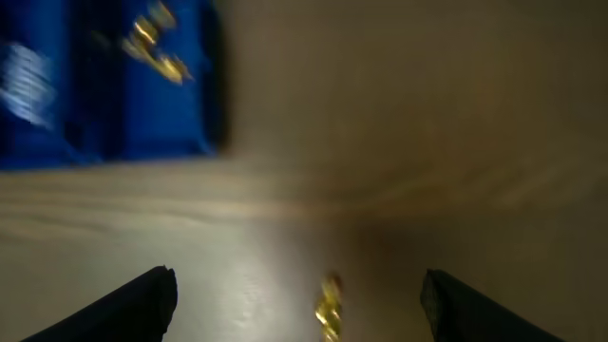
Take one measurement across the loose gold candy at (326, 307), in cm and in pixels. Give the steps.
Real size ≈ 2.3 cm
Endpoints: (315, 307), (341, 307)
Apparent size = 341 - 315 = 26 px
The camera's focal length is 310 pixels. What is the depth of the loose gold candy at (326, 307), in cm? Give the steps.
Depth = focal length * real size / apparent size = 310 * 2.3 / 26 = 27.4 cm
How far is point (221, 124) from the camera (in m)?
0.29
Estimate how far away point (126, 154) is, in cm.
27.2
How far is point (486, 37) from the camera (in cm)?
31.3
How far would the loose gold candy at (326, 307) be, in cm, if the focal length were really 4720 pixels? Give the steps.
Depth = focal length * real size / apparent size = 4720 * 2.3 / 26 = 417.5 cm
